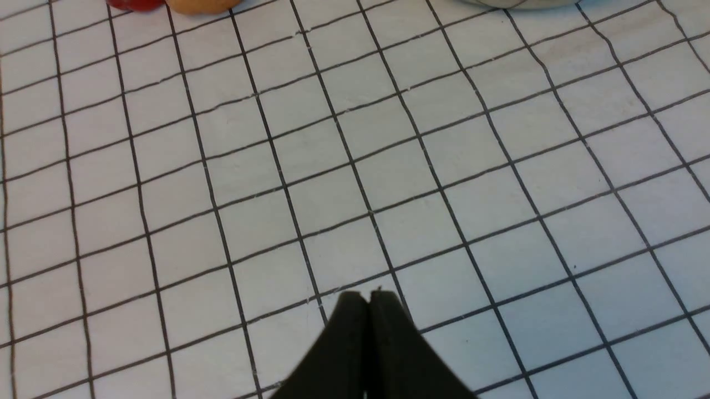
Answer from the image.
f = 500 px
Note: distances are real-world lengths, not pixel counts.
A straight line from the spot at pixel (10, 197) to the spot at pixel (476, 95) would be 12.9 in long.
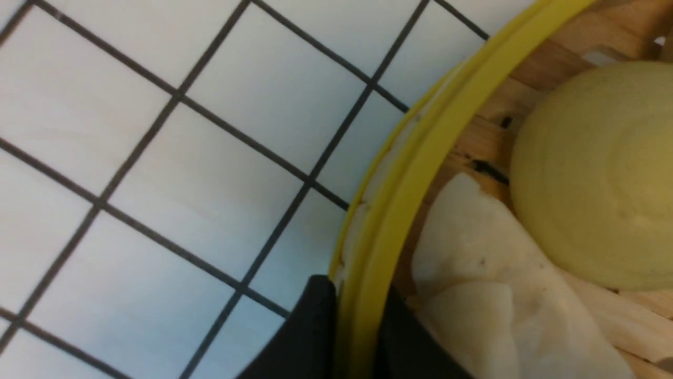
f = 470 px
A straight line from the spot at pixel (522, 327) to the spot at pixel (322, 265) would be 2.4 in long.
